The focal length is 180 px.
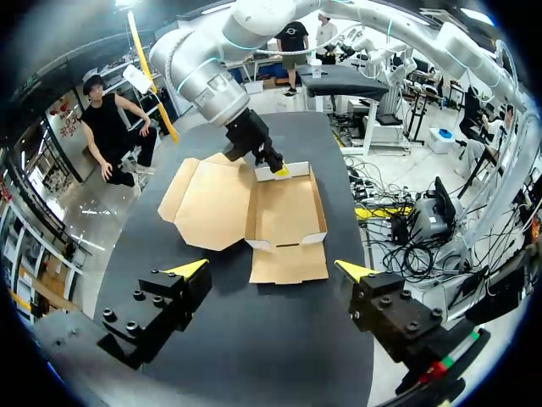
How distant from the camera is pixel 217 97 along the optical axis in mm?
272

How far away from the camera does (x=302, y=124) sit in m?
0.65

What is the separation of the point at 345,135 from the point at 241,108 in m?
1.81

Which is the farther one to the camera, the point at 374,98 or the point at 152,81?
the point at 374,98

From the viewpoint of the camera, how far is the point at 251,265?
12.68 inches

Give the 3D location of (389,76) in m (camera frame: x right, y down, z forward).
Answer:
(1.185, -1.241, 1.203)

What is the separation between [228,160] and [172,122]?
3847 millimetres

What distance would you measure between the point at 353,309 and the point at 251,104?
345.2cm

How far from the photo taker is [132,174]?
56.58 inches

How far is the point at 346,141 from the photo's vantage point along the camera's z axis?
175.8cm

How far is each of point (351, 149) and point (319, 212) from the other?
1.52 m

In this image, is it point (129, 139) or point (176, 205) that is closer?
point (176, 205)

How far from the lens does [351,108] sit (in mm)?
1891

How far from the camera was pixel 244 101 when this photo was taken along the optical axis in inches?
11.67

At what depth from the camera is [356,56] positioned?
109.56 inches

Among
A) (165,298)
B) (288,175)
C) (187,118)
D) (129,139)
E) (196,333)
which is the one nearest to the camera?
(165,298)

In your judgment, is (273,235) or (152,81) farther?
(152,81)

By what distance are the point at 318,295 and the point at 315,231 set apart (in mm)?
128

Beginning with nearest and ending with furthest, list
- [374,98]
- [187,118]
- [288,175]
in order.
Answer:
1. [288,175]
2. [374,98]
3. [187,118]

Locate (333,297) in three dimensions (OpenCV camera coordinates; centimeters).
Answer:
(10.4, 16.8, 26.0)

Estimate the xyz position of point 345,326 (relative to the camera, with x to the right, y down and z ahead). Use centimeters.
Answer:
(12.1, 21.0, 22.1)

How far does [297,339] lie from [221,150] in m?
0.60

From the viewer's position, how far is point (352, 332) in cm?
21.1
